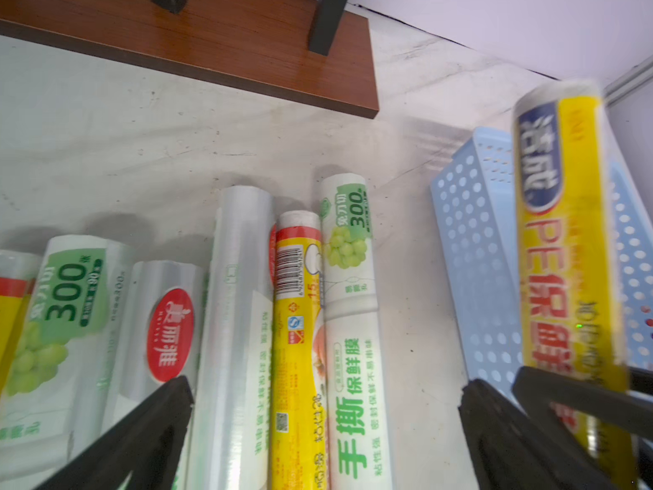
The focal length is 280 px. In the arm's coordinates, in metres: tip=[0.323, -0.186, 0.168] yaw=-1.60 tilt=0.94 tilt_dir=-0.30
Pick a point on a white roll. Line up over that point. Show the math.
White roll: at (229, 450)
Where the gripper would land: (273, 381)
Error right in the picture: about -0.025 m
Error up in the picture: about -0.034 m
Picture right, in the arm's axes = (cos(yaw), sin(yaw)) = (cos(-1.60), sin(-1.60)) = (-0.029, -1.000)
Picture up, in the arm's axes = (-sin(yaw), cos(yaw)) = (1.000, -0.029)
Move = error right * picture right + error up * picture up = -0.025 * (-0.029, -1.000) + (-0.034) * (1.000, -0.029) = (-0.033, 0.026) m
Goal = tip + move = (0.323, -0.186) + (-0.033, 0.026) = (0.290, -0.160) m
Length of the move = sqrt((-0.033)^2 + 0.026^2) = 0.042 m
Lined up already (within 0.02 m)? 0.042 >= 0.02, so no
